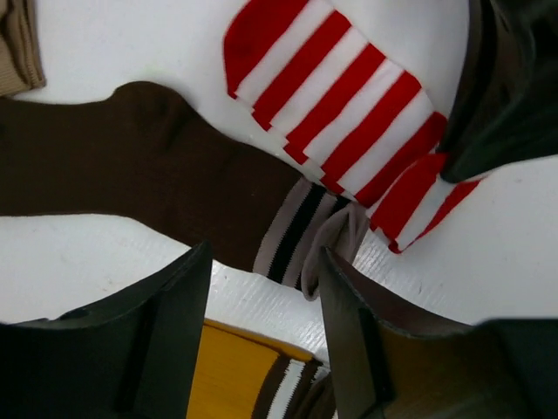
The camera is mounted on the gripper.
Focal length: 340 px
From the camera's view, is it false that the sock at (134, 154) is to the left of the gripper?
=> no
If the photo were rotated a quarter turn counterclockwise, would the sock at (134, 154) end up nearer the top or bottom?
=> bottom
